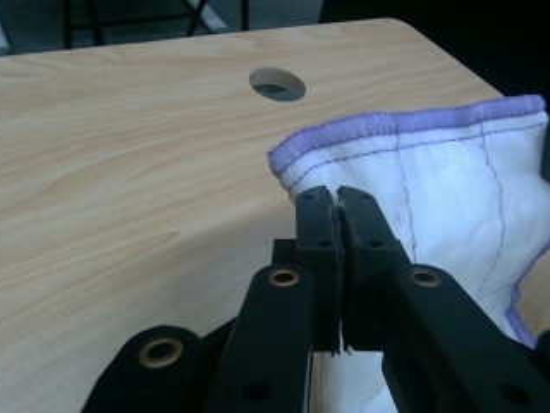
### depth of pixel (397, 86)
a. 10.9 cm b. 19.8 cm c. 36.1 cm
c

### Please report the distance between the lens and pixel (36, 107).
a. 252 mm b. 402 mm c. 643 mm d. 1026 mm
a

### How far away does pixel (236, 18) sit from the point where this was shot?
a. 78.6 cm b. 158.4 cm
b

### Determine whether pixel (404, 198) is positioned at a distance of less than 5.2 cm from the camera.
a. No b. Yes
a

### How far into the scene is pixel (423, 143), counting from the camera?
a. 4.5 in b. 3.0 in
a

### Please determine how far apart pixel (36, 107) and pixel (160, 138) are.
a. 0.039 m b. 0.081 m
b

